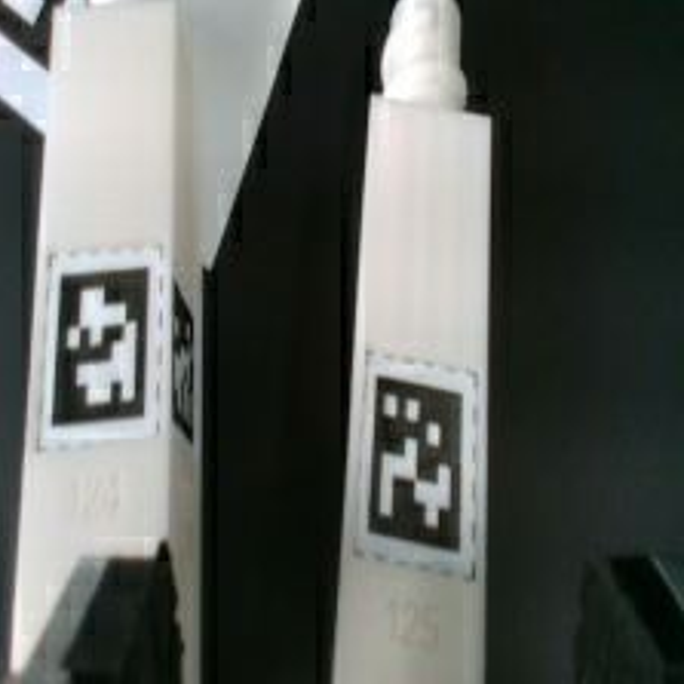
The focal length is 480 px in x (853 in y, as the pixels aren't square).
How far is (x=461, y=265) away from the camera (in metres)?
0.116

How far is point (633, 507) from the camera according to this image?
138 mm

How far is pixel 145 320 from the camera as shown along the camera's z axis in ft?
0.362

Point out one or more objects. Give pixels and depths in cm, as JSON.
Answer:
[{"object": "pegged leg", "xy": [427, 335], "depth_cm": 11.3}, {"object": "neighbour leg", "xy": [105, 305], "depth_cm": 11.0}]

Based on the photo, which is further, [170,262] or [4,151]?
[4,151]

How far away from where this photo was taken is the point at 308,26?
6.31 inches

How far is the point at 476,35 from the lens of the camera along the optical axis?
0.163m

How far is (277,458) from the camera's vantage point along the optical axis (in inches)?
5.35

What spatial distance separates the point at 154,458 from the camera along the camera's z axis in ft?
0.345

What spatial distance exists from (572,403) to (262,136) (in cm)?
10.4

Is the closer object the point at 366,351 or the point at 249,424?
the point at 366,351

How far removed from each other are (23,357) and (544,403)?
0.149 m

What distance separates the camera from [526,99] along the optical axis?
0.159 m

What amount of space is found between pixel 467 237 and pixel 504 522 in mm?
49

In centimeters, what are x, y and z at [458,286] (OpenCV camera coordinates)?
(2.8, -0.7, 11.5)

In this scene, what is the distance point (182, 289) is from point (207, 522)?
0.037m

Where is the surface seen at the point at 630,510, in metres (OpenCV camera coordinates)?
(0.082, 0.027, 0.138)

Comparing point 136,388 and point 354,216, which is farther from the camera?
point 354,216
